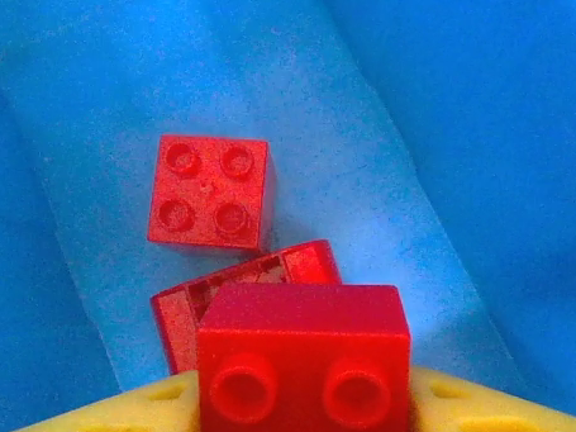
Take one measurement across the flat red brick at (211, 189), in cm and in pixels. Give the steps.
Physical size ≈ 3.1 cm
Edges: (208, 247), (215, 137)
Apparent size = sqrt((215 - 208)^2 + (247 - 137)^2) = 110 px
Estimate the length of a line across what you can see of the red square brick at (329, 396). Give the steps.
Physical size ≈ 3.1 cm
Edges: (200, 396), (409, 396)
Apparent size = 409 - 200 = 209 px
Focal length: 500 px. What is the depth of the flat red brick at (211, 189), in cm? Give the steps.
Distance from the camera = focal length * physical size / apparent size = 500 * 3.1 / 110 = 14.1 cm
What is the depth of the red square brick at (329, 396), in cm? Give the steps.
Distance from the camera = focal length * physical size / apparent size = 500 * 3.1 / 209 = 7.4 cm
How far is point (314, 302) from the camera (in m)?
0.081
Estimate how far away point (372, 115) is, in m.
0.182
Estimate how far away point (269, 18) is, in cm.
19.0
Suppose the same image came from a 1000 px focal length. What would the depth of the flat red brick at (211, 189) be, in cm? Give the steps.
Distance from the camera = focal length * physical size / apparent size = 1000 * 3.1 / 110 = 28.2 cm
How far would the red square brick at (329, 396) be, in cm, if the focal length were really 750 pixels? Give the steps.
Distance from the camera = focal length * physical size / apparent size = 750 * 3.1 / 209 = 11.1 cm
